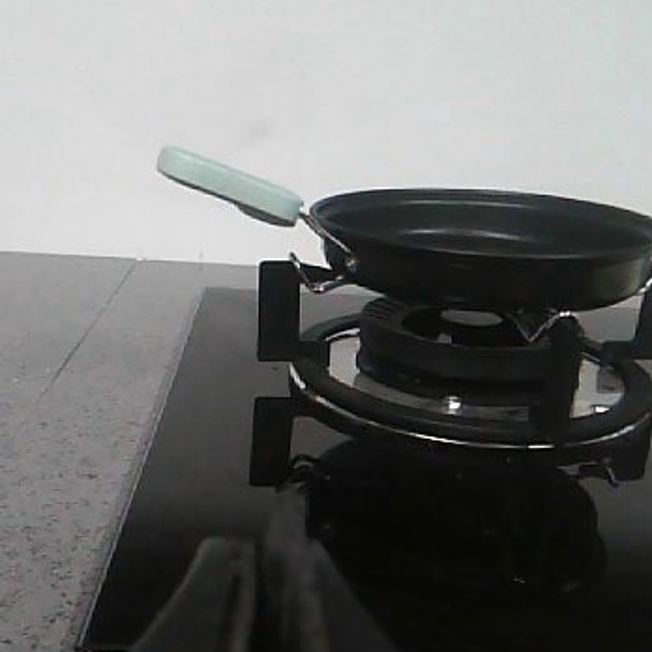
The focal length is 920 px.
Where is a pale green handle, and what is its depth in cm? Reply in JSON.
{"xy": [272, 203], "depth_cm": 37.3}
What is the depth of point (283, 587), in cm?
10.7
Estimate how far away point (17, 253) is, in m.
0.725
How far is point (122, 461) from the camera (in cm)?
37.8
